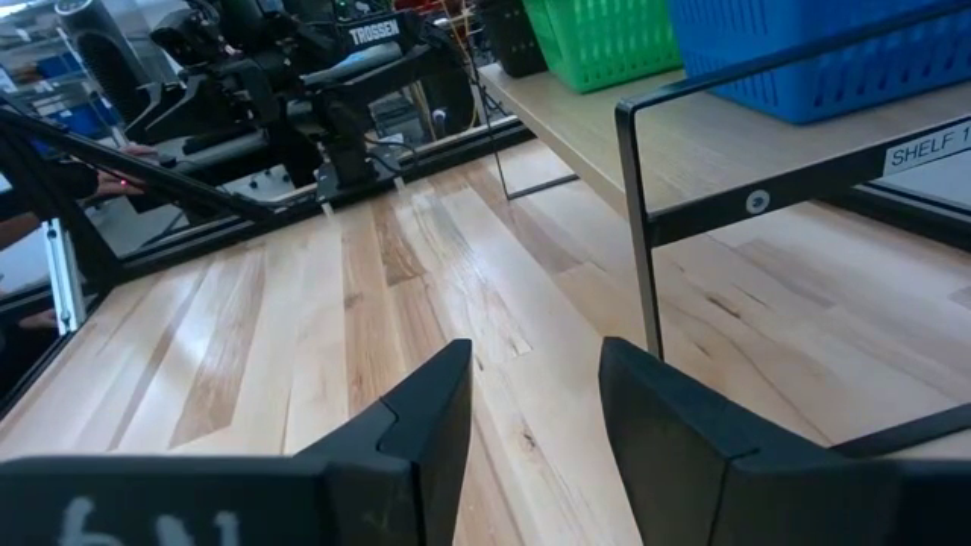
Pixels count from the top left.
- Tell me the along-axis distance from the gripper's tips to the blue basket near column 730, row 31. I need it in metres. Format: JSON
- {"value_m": 0.142}
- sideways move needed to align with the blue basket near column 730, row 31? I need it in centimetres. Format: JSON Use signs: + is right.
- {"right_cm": 9.5}
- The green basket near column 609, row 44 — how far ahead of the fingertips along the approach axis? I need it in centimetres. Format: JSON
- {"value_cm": 21.0}
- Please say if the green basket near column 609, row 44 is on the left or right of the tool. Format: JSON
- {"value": "right"}
